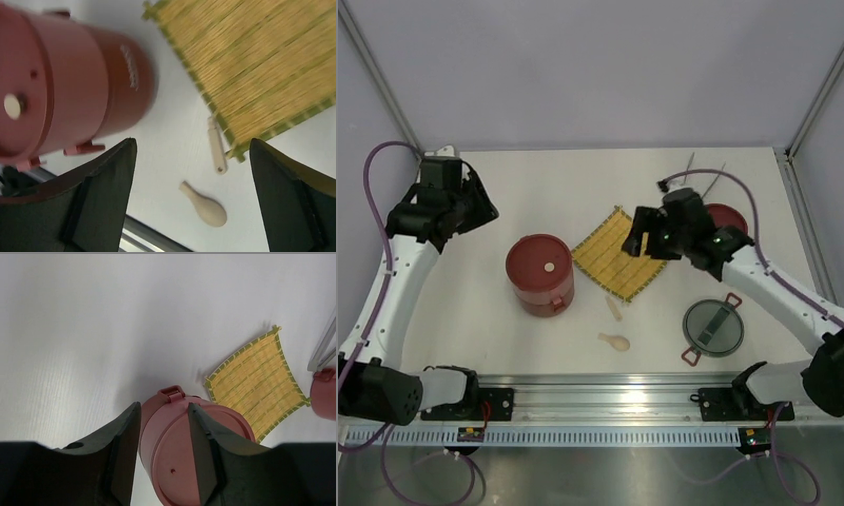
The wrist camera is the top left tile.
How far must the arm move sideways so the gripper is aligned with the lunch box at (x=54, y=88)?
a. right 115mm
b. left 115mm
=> b
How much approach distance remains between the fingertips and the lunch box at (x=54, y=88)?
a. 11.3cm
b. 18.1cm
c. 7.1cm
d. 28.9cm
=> c
